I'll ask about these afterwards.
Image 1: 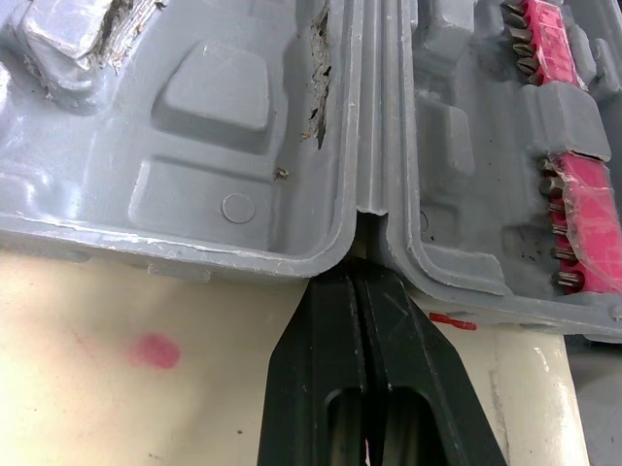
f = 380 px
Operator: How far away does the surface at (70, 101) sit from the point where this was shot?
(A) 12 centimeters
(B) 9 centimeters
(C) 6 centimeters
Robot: (B) 9 centimeters
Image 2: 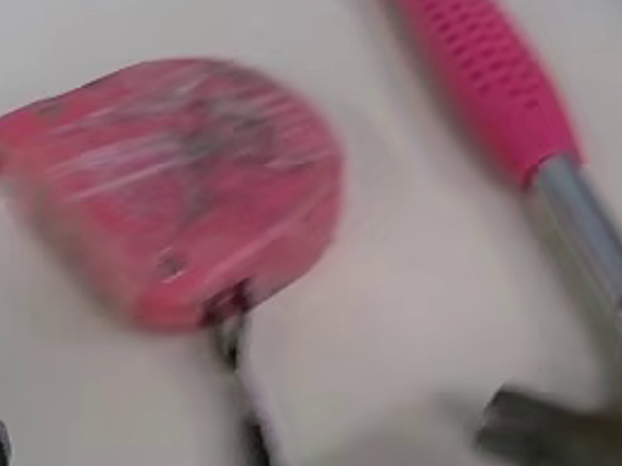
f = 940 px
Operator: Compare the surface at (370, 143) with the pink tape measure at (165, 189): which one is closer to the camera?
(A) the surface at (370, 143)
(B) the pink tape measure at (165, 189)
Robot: (B) the pink tape measure at (165, 189)
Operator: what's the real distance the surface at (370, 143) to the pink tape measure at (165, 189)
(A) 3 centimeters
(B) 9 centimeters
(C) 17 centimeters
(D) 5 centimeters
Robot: (D) 5 centimeters
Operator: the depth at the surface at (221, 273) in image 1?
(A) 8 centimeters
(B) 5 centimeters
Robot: (A) 8 centimeters
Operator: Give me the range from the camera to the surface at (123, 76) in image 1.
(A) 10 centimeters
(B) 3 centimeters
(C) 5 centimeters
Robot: (A) 10 centimeters
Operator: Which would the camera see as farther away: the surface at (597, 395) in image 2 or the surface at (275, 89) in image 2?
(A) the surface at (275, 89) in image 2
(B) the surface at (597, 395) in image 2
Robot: (A) the surface at (275, 89) in image 2
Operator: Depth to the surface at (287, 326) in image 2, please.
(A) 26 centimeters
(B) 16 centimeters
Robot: (B) 16 centimeters
